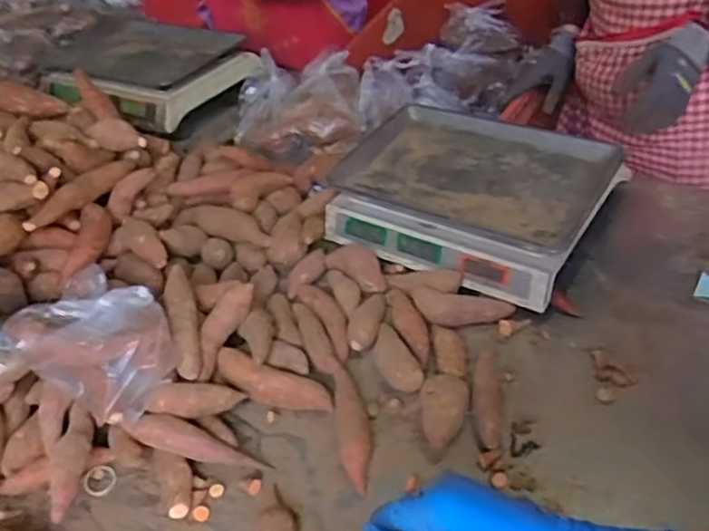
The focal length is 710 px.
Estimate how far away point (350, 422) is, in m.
0.72
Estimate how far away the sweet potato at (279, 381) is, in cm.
77.0
